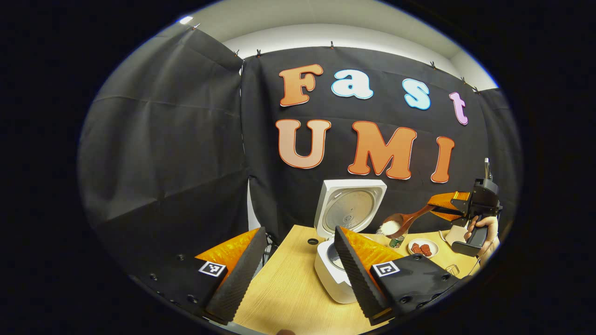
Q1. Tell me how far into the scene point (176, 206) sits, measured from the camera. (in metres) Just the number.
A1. 0.442

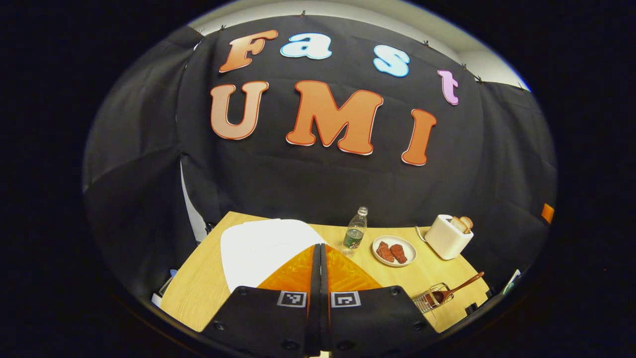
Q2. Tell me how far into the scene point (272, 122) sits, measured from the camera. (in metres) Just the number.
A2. 0.598

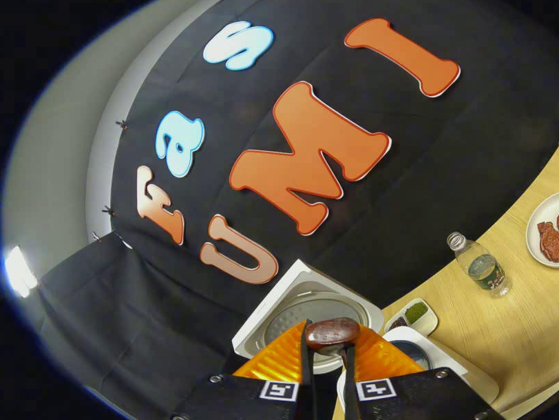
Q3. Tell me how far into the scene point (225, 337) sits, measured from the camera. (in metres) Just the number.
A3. 0.811

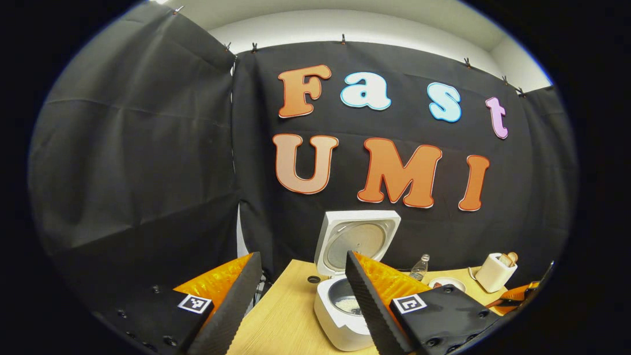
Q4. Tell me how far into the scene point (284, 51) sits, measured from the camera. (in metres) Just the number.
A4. 0.840

